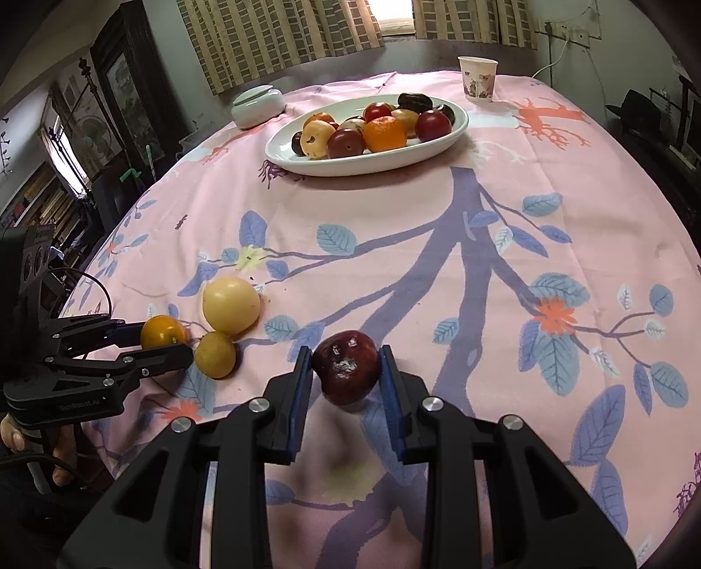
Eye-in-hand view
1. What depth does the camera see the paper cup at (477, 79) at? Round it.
The camera sees the paper cup at (477, 79) at a depth of 31 cm.
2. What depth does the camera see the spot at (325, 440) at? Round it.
The camera sees the spot at (325, 440) at a depth of 12 cm.
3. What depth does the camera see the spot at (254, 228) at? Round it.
The camera sees the spot at (254, 228) at a depth of 25 cm.
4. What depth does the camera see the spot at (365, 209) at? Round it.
The camera sees the spot at (365, 209) at a depth of 22 cm.
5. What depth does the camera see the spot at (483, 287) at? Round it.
The camera sees the spot at (483, 287) at a depth of 15 cm.
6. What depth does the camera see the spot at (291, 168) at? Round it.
The camera sees the spot at (291, 168) at a depth of 25 cm.
